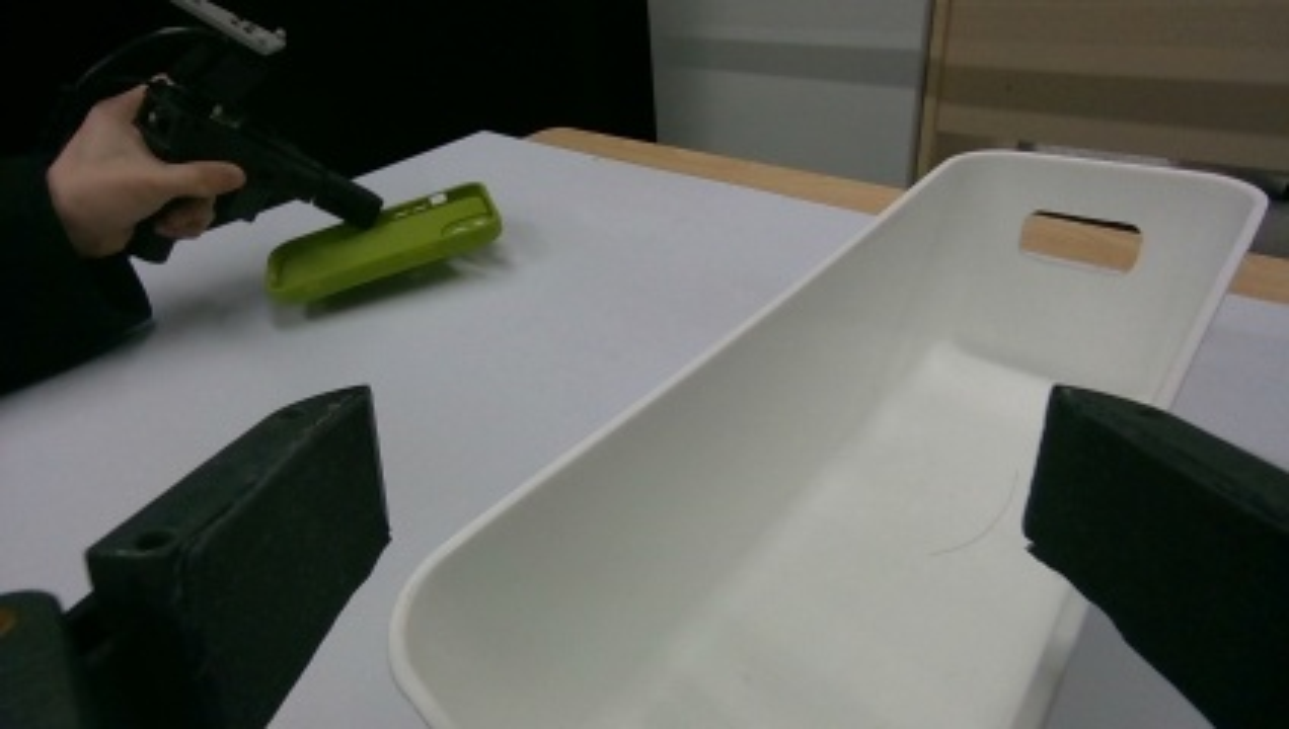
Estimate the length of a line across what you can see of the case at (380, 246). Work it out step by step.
Real size ≈ 15.4 cm
Opposite edges: (265, 285), (496, 208)
Size in the image = √((496 − 265)² + (285 − 208)²) = 243 px
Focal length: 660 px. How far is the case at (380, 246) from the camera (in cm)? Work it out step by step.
Distance = focal length × real size ÷ size in the image = 660 × 15.4 ÷ 243 = 41.8 cm
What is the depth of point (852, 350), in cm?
24.1
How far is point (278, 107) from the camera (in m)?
1.099
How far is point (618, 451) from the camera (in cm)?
15.7
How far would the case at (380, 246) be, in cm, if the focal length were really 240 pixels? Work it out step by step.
Distance = focal length × real size ÷ size in the image = 240 × 15.4 ÷ 243 = 15.2 cm
